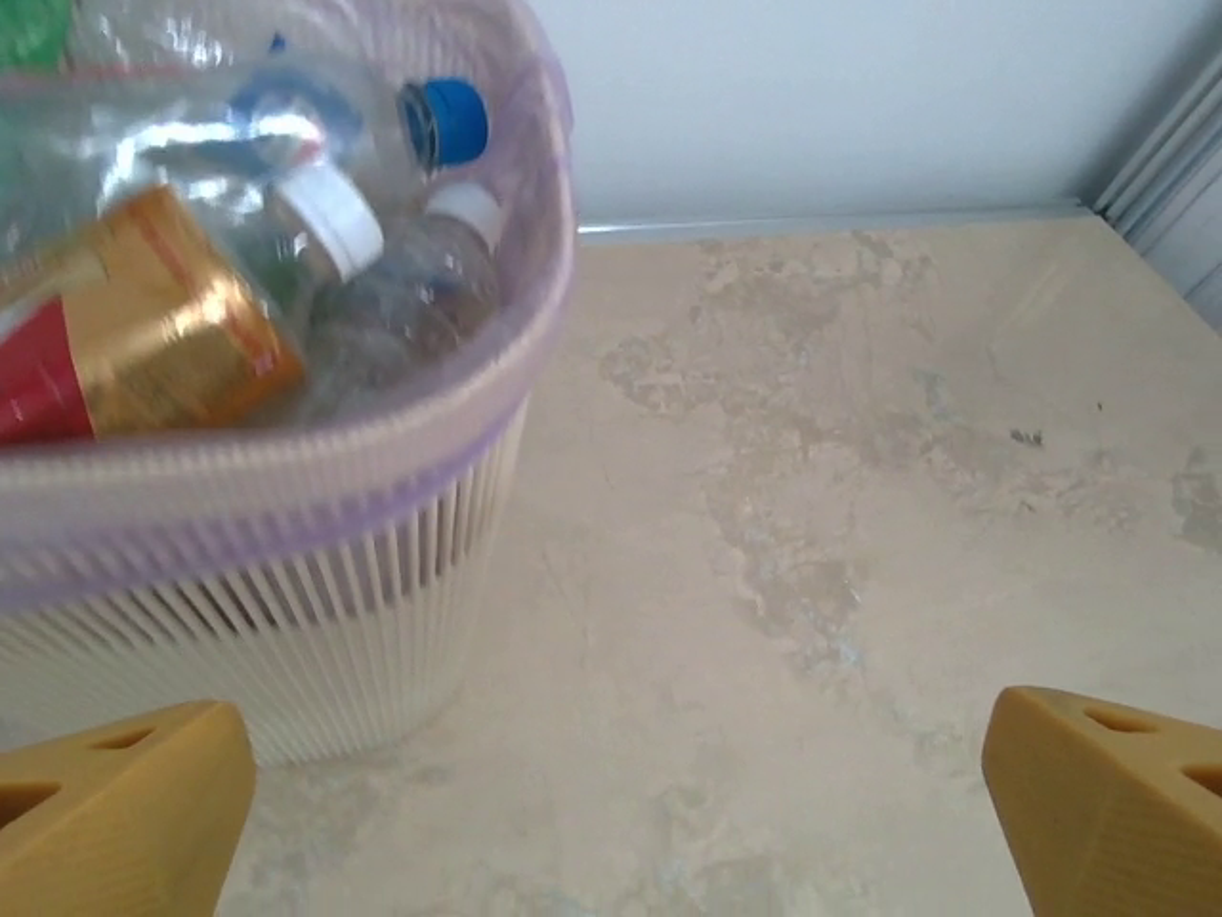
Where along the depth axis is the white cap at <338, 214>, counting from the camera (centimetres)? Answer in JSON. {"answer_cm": 20.4}
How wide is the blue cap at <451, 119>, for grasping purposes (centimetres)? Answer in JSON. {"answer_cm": 3.0}
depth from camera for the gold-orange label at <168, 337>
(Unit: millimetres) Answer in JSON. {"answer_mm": 175}
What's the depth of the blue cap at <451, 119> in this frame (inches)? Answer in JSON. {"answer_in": 10.4}
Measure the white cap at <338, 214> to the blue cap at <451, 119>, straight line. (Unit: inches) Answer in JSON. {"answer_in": 3.3}
